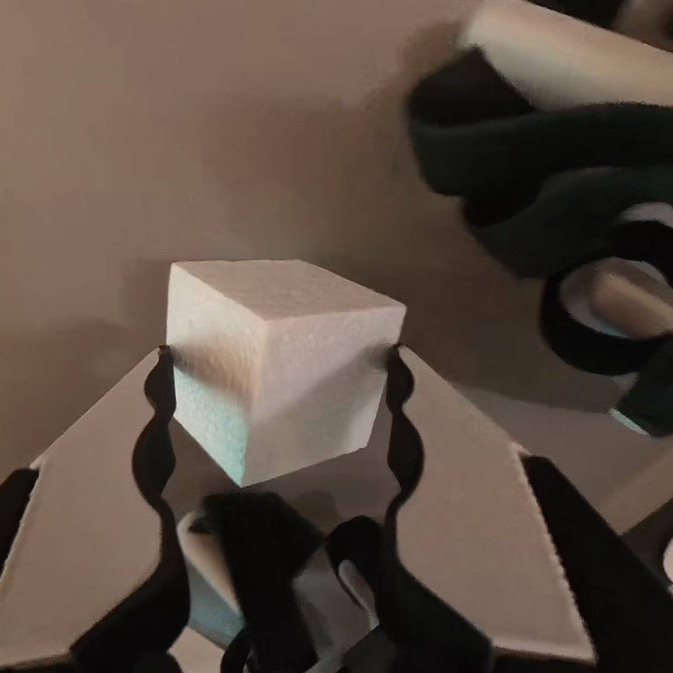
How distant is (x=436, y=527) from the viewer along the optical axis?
77 mm

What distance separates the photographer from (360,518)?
0.206 m

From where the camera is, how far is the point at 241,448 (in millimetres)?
125

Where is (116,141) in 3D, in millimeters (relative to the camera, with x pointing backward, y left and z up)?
(-170, 77, 65)

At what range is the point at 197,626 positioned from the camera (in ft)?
0.878

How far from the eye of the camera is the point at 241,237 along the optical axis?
18.5cm

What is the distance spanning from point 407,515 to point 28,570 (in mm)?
58

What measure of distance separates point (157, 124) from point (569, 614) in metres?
0.176

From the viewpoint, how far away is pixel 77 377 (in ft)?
0.666

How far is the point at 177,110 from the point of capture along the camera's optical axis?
16.8cm

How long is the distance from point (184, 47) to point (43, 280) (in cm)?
9.9

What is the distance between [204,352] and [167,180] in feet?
0.255

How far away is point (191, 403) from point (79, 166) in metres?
0.098

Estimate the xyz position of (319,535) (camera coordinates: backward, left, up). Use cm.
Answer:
(-18.5, 0.8, -8.0)

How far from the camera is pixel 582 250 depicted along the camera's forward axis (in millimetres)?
143

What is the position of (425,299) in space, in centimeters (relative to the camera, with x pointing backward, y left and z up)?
(-19.7, -3.3, 1.3)

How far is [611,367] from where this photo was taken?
16.0 centimetres
